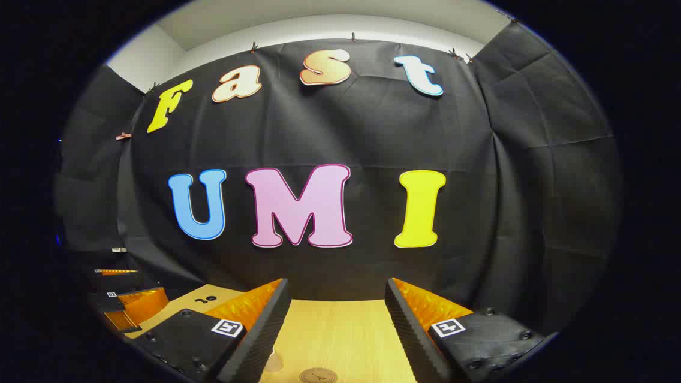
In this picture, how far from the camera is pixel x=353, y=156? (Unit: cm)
About 61.6cm
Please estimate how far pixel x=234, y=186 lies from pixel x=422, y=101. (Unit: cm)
About 78.0cm
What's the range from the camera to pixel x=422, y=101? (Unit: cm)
About 60.8cm
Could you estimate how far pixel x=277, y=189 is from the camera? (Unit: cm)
About 61.2cm
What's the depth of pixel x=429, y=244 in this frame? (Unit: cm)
About 62.7cm
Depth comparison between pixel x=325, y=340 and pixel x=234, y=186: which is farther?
Pixel x=234, y=186
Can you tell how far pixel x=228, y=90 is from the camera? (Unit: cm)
About 60.1cm
